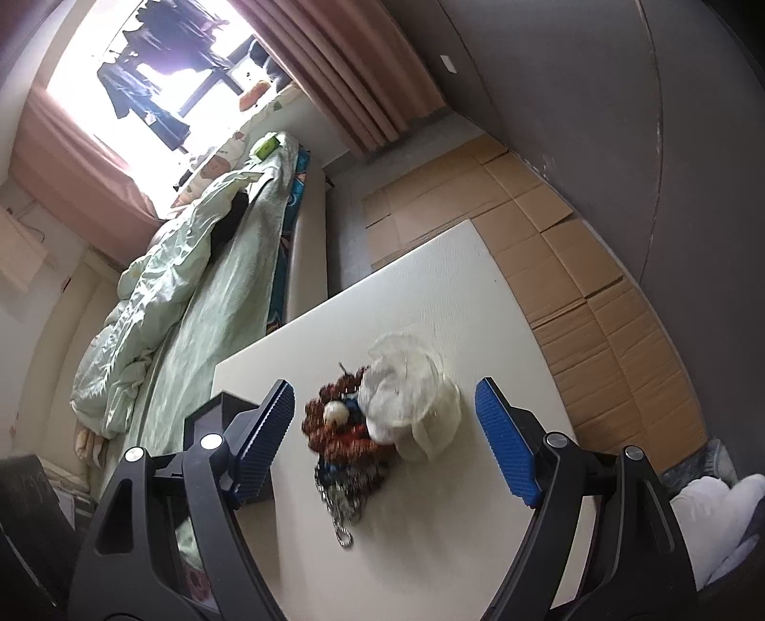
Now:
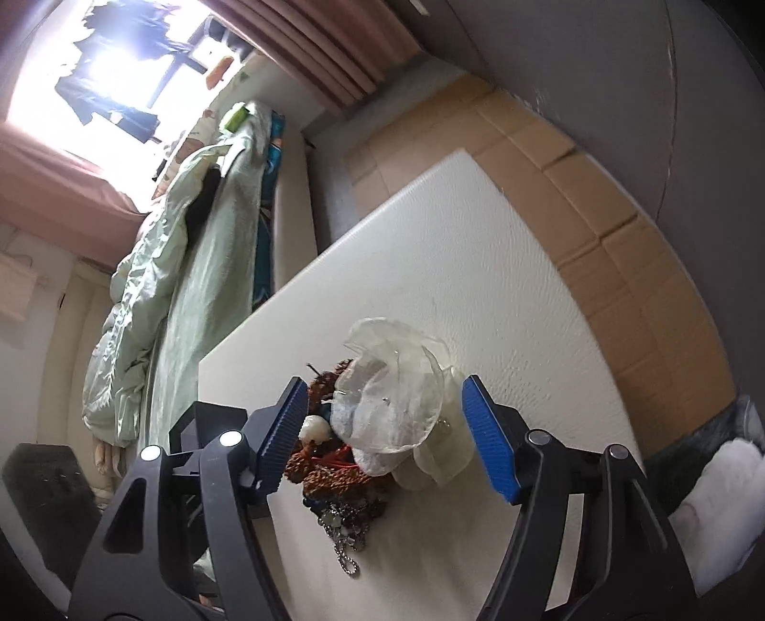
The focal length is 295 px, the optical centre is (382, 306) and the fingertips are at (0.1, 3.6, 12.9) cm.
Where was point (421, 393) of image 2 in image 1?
[422, 386]
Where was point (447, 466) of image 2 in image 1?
[436, 443]
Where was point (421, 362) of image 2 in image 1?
[424, 366]
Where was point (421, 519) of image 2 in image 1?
[411, 490]
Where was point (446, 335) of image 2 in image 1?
[442, 352]
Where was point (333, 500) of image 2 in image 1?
[348, 466]
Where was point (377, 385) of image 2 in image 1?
[388, 383]
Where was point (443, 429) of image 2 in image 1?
[433, 417]
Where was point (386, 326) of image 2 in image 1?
[401, 340]
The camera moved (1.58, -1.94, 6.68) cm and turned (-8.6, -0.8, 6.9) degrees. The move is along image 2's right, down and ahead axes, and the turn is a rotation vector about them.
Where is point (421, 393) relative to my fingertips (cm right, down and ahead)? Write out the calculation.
Same point in image 1: (422, 386)
Lens distortion: small
With the camera's turn undone = (422, 386) rotated by (8.6, 0.8, -6.9) degrees = (432, 335)
Disparity in y = 335 − 393 = -58 px
Pixels from centre = 335 − 306 = 29 px
Depth = (focal length × move down − pixels from centre × move ahead) ÷ disparity = (295 × (-1.94) − 29 × 6.68) ÷ (-58) = (-572.3 − 193.72) ÷ (-58) = -766.02 ÷ (-58) = 13.2 cm
Right of the camera ≈ 1.8 cm
Down from the camera ≈ 4.1 cm
From the fingertips = (right, down, depth) − fingertips = (1.8, 4.1, 13.2) − (0.1, 3.6, 12.9) = (1.7, 0.5, 0.3) cm
Between the fingers? yes
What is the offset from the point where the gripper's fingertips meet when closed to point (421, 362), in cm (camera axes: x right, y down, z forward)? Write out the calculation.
Same point in image 1: (424, 366)
Lens distortion: small
With the camera's turn undone = (424, 366) rotated by (8.6, 0.8, -6.9) degrees = (432, 316)
Disparity in y = 316 − 362 = -46 px
Pixels from centre = 316 − 306 = 10 px
Depth = (focal length × move down − pixels from centre × move ahead) ÷ disparity = (295 × (-1.94) − 10 × 6.68) ÷ (-46) = (-572.3 − 66.8) ÷ (-46) = -639.1 ÷ (-46) = 13.9 cm
Right of the camera = (x − centre x) × depth ÷ focal length = (421 − 382) × 13.9 ÷ 295 = 1.8 cm
Down from the camera = (y − centre y) × depth ÷ focal length = (362 − 306) × 13.9 ÷ 295 = 2.6 cm
From the fingertips = (right, down, depth) − fingertips = (1.8, 2.6, 13.9) − (0.1, 3.6, 12.9) = (1.7, -1.0, 1.0) cm
Between the fingers? maybe
